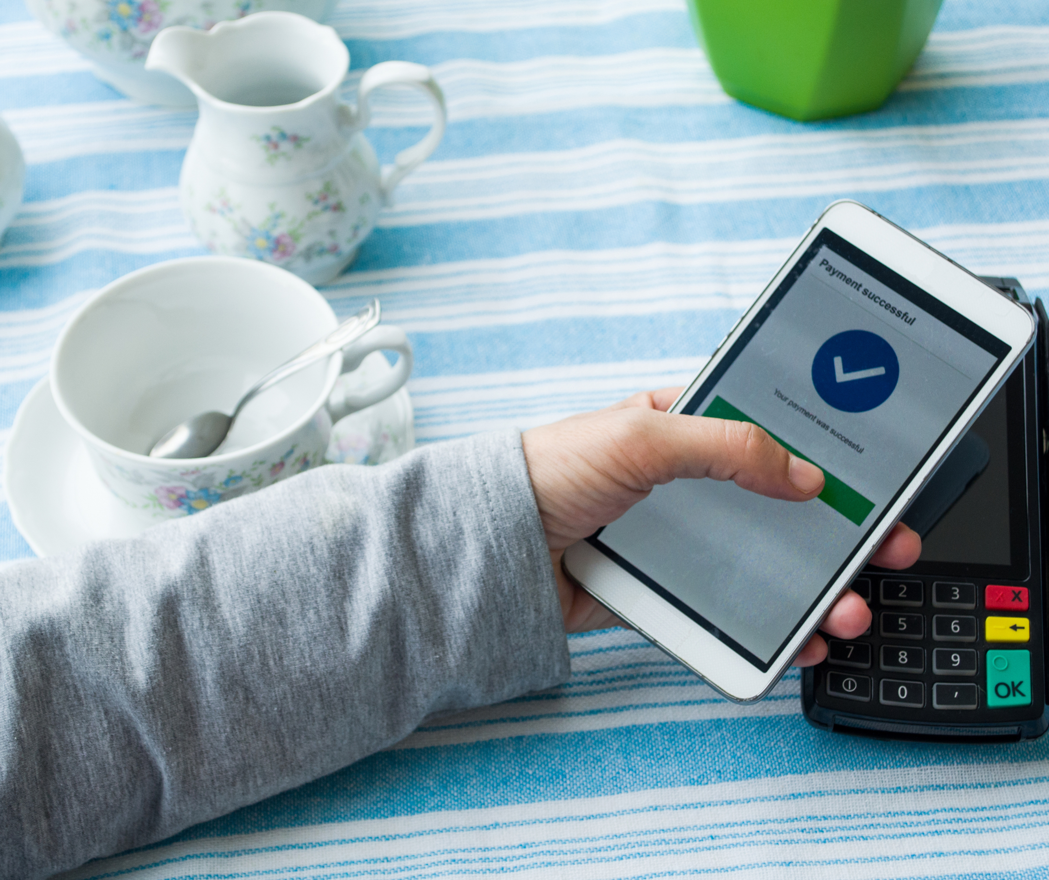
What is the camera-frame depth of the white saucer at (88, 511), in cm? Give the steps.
Edge pixels: (5, 488), (406, 390)
True size across the line of sight ~ 18.6 cm
Size in pixels = sqrt((406 - 5)**2 + (488 - 390)**2) = 413 px
Focal length ~ 860 px
Depth = focal length * true size / size in pixels = 860 * 18.6 / 413 = 38.7 cm
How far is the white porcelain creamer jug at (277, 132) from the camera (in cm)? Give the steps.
Edge pixels: (149, 68), (428, 70)
True size across the line of sight ~ 13.9 cm
Size in pixels = sqrt((428 - 149)**2 + (70 - 68)**2) = 279 px
Depth = focal length * true size / size in pixels = 860 * 13.9 / 279 = 42.8 cm
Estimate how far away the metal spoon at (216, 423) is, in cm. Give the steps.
Edge pixels: (153, 457), (379, 312)
True size across the line of sight ~ 12.1 cm
Size in pixels = sqrt((379 - 153)**2 + (457 - 312)**2) = 269 px
Depth = focal length * true size / size in pixels = 860 * 12.1 / 269 = 38.7 cm
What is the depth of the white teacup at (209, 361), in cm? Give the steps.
Edge pixels: (49, 370), (411, 370)
True size across the line of sight ~ 16.4 cm
Size in pixels = 411 - 49 = 362 px
Depth = focal length * true size / size in pixels = 860 * 16.4 / 362 = 39.0 cm
